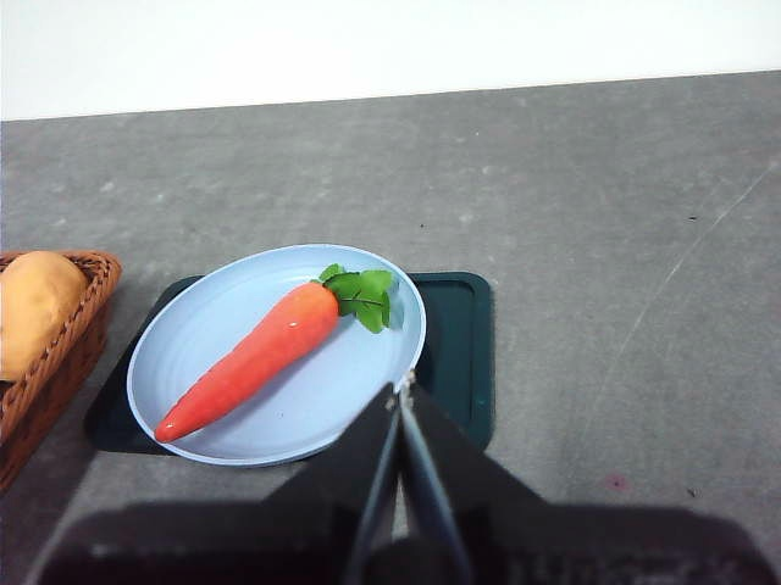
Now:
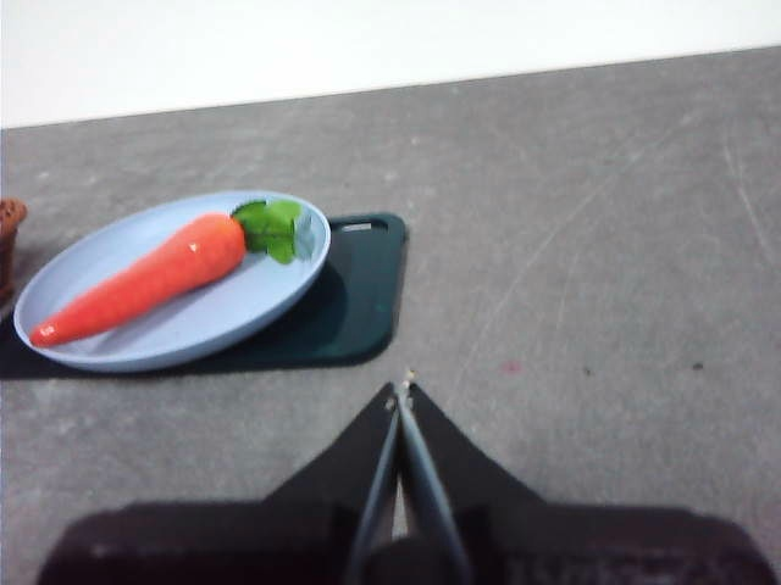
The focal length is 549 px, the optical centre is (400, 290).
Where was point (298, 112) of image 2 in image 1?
[358, 120]
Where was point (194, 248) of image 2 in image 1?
[294, 325]
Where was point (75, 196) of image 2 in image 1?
[146, 219]
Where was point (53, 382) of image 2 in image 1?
[167, 457]
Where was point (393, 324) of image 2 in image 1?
[492, 418]
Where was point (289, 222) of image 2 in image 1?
[381, 292]
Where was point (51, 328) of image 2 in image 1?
[173, 423]
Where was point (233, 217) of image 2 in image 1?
[326, 286]
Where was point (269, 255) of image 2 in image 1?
[358, 319]
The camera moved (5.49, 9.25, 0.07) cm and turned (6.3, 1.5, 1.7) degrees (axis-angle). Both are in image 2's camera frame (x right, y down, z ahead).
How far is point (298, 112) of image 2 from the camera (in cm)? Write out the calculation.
Match in image 1: (358, 120)
Lens distortion: small
Without the rotation = (358, 120) rotated by (-6.3, -1.5, -1.7) degrees = (341, 185)
Disparity in y = 185 − 112 = 73 px
Pixels from centre = 185 − 290 = -105 px
Depth = (focal length × move down − pixels from centre × move ahead) ÷ disparity = (549 × 9.25 − (-105) × 0.07) ÷ 73 = (5078.25 − (-7.35)) ÷ 73 = 5085.6 ÷ 73 = 69.7 cm
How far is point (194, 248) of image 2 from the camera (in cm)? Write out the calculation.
Match in image 1: (294, 325)
Lens distortion: small
Without the rotation = (294, 325) rotated by (-6.3, -1.5, -1.7) degrees = (279, 390)
Disparity in y = 390 − 248 = 142 px
Pixels from centre = 390 − 290 = 100 px
Depth = (focal length × move down − pixels from centre × move ahead) ÷ disparity = (549 × 9.25 − 100 × 0.07) ÷ 142 = (5078.25 − 7) ÷ 142 = 5071.25 ÷ 142 = 35.7 cm
